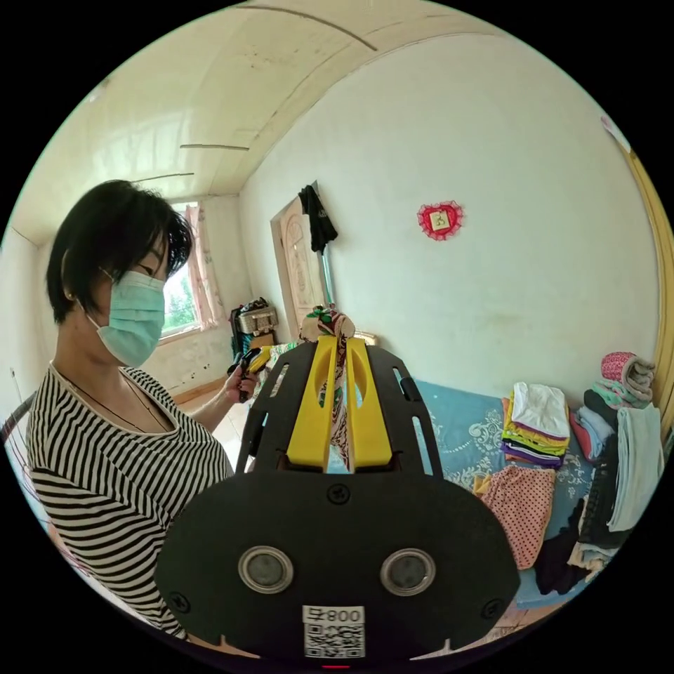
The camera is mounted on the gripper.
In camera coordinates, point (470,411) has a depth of 0.91 metres.
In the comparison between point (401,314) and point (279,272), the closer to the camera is point (401,314).
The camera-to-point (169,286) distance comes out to 2.21 metres.
